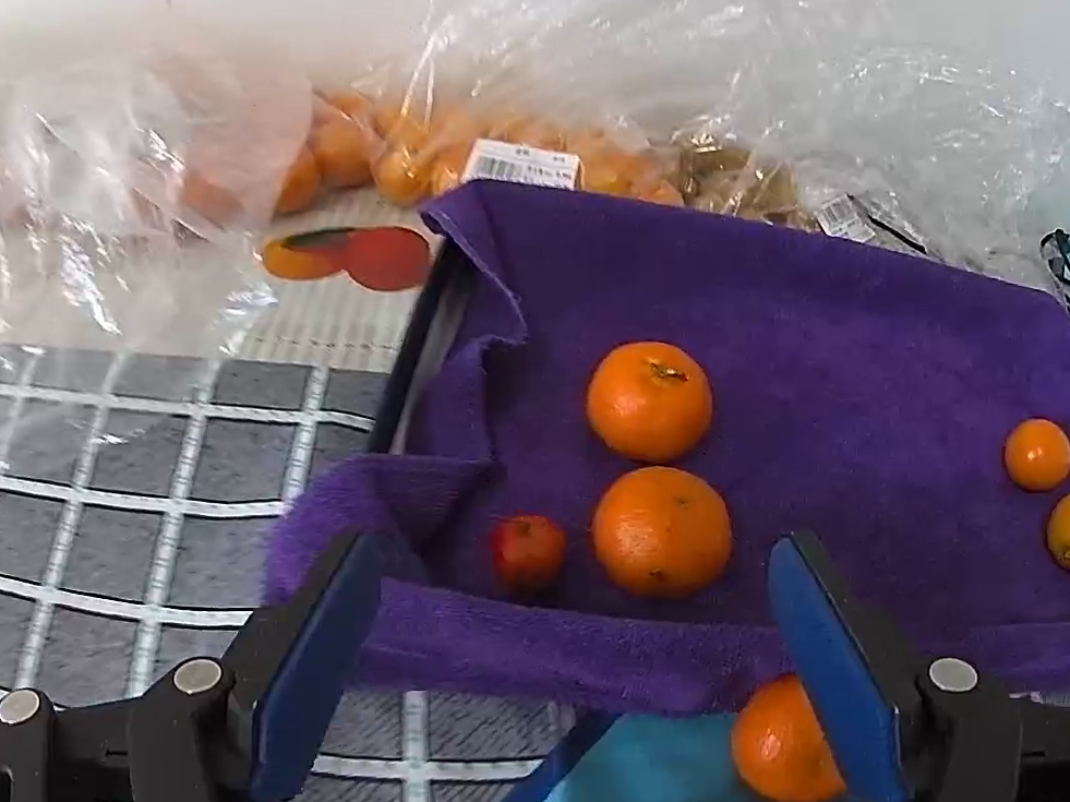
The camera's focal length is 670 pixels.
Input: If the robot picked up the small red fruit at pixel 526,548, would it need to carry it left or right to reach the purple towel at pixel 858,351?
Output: right
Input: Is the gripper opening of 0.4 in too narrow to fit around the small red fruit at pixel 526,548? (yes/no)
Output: yes
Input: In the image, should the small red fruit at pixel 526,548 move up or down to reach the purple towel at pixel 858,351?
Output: up
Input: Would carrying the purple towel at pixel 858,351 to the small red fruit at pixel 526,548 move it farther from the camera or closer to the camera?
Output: closer
